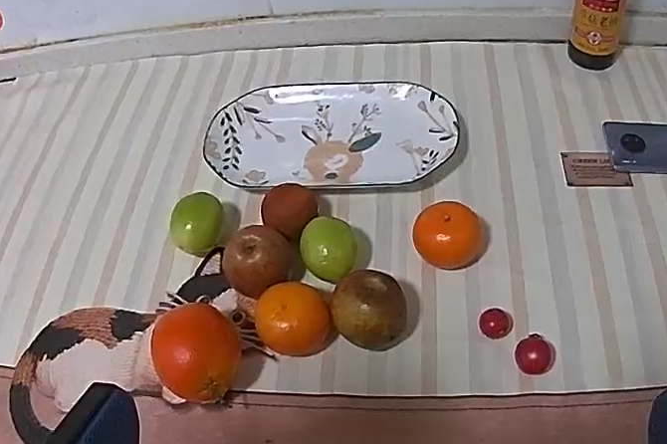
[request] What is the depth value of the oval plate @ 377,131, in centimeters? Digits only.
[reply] 67.1
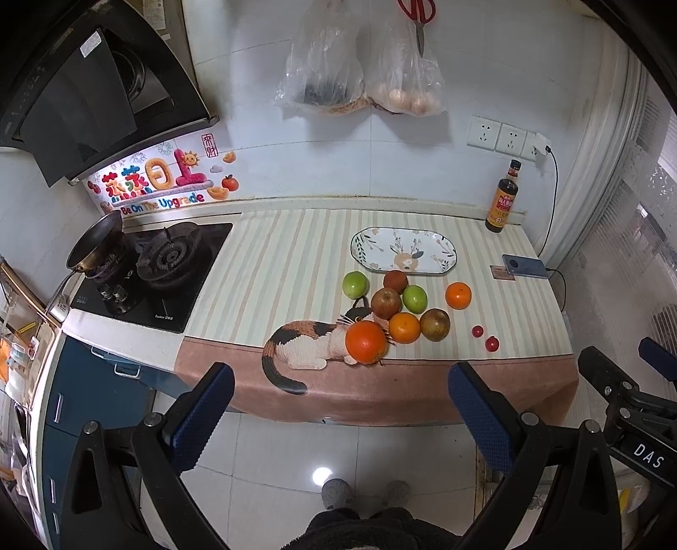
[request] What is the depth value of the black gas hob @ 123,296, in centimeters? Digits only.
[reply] 59.6
